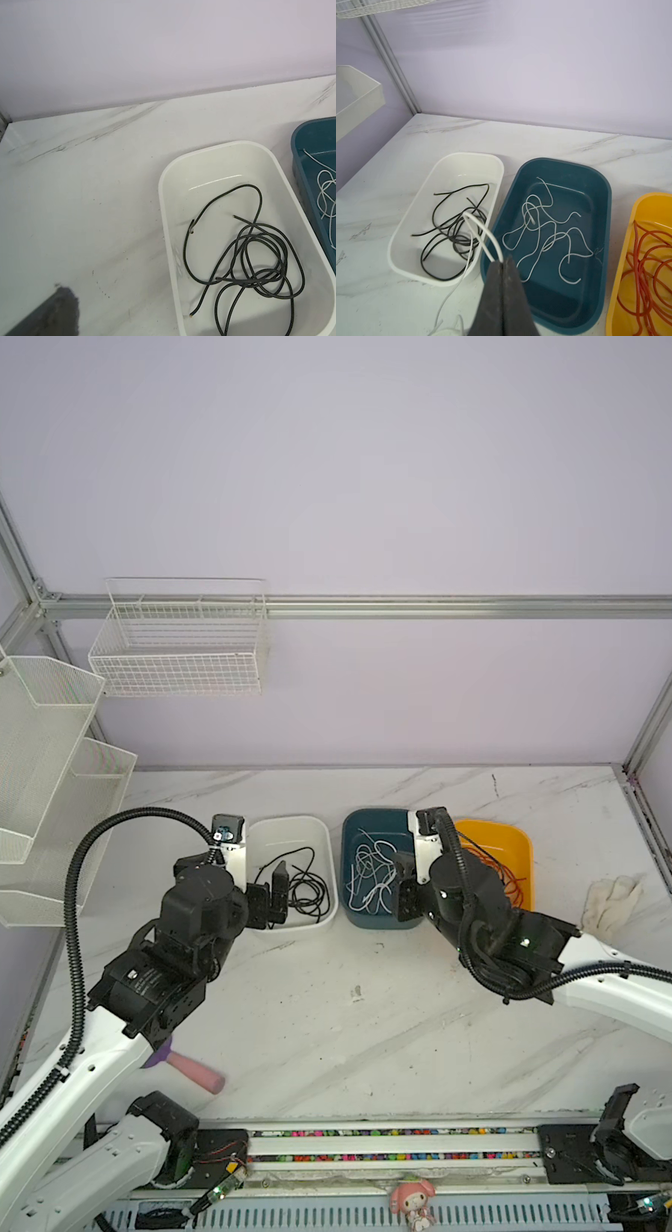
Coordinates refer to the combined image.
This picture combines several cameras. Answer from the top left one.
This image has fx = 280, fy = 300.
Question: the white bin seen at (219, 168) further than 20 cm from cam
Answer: Yep.

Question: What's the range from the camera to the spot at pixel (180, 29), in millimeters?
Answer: 511 mm.

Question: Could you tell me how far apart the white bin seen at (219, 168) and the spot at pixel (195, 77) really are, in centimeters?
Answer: 24.3 cm.

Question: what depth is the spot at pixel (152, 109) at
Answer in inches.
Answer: 22.6 in.

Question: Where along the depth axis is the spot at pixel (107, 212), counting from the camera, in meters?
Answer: 0.456 m.

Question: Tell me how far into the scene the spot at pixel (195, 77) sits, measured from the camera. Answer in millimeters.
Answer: 586 mm.

